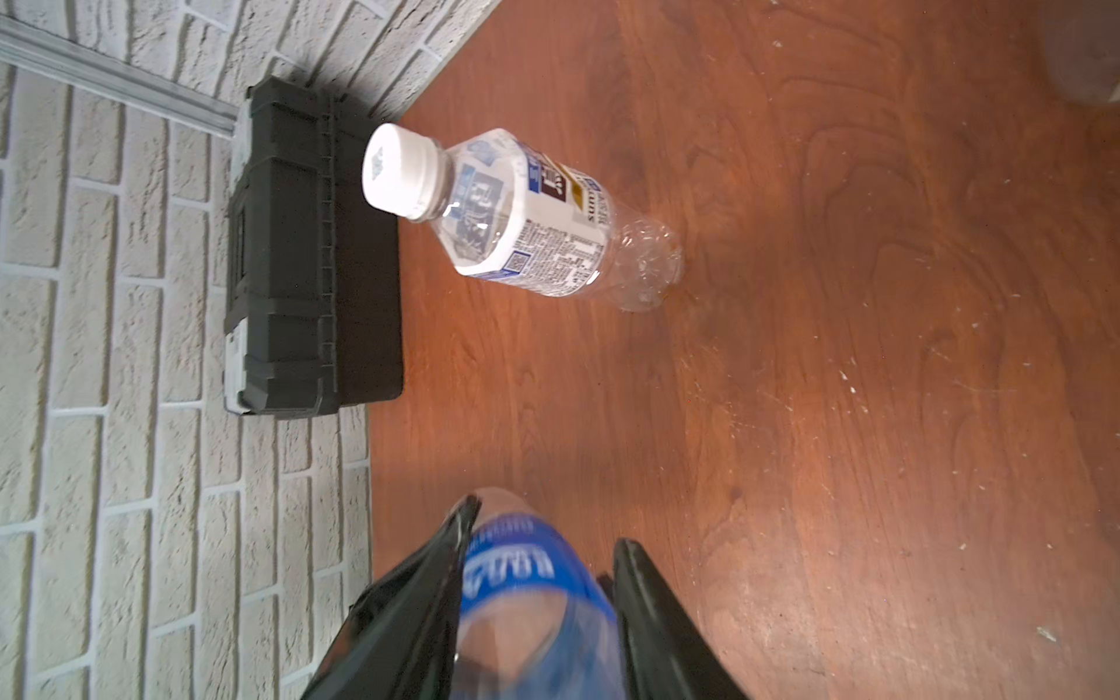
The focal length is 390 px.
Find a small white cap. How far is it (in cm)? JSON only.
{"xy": [402, 158], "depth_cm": 14.4}
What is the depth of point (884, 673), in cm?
20.4
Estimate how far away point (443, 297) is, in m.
0.50
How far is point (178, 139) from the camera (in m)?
0.57
